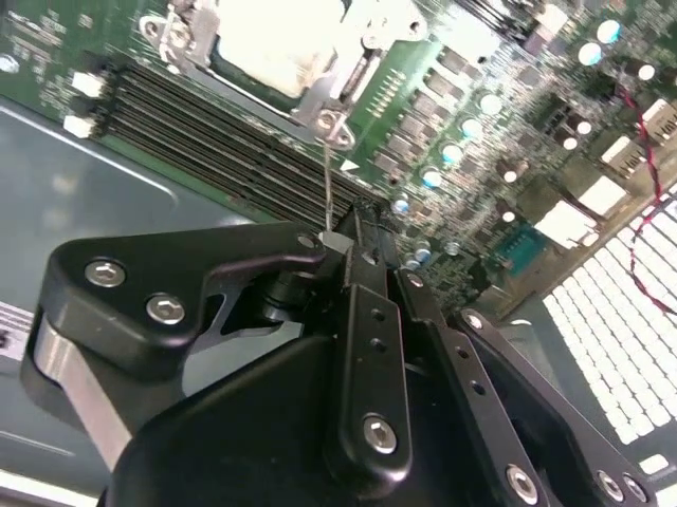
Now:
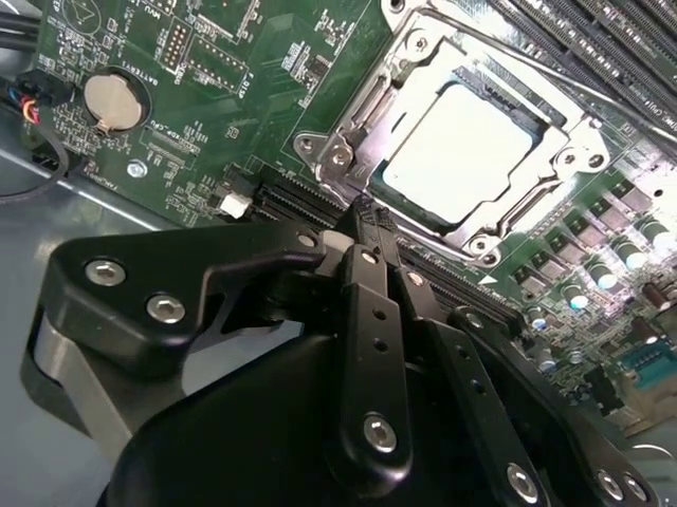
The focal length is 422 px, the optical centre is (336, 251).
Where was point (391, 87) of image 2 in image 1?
out of view
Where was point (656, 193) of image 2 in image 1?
[480, 61]
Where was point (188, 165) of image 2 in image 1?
[54, 58]
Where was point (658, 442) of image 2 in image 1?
[525, 315]
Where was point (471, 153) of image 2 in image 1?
[291, 21]
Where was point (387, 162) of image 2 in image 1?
[219, 36]
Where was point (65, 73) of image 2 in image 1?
out of view
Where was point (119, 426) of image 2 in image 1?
on the gripper
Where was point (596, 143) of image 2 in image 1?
[408, 8]
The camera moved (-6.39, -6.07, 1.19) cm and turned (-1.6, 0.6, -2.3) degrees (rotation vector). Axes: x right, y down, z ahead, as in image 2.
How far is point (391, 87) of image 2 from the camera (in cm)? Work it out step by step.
Match in image 1: out of view, so can't triangulate
Estimated depth ~ 14.0 cm
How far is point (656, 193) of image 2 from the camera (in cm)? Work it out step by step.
Match in image 1: (480, 61)
Lens distortion: small
Without the rotation = (480, 61) rotated by (1.6, -0.6, 2.3) degrees = (485, 53)
Shift in x = 485 - 656 = -171 px
Pixels from centre = 485 - 336 = 149 px
Depth = (focal length * move right - pixels from centre * move ahead) / shift = (422 * (-6.39) - 149 * 1.19) / (-171) = (-2696.58 - 177.31) / (-171) = -2873.89 / (-171) = 16.8 cm
